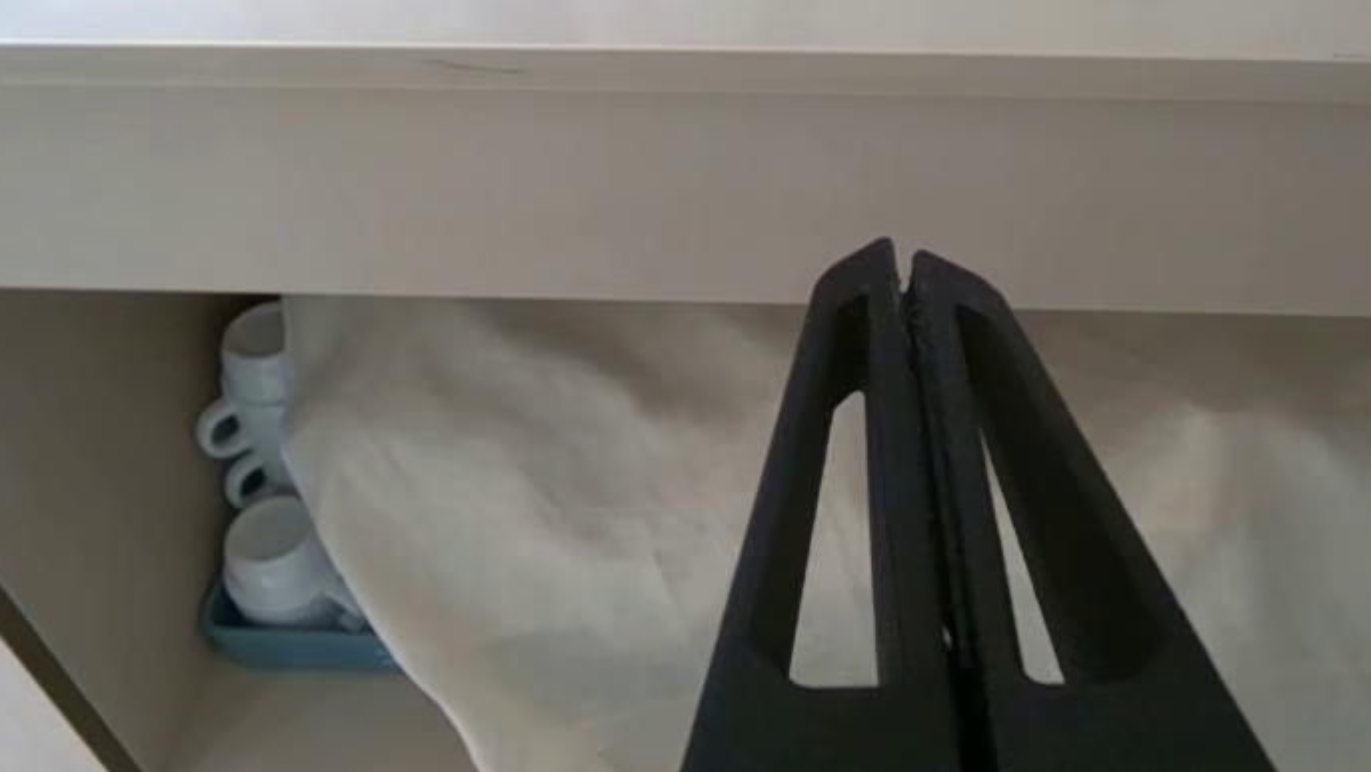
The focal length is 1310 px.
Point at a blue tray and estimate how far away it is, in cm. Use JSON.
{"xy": [286, 649], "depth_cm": 78.2}
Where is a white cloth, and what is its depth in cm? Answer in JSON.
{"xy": [526, 435], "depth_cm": 70.7}
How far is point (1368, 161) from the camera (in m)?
0.391
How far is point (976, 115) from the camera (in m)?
0.388
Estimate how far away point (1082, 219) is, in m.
0.411
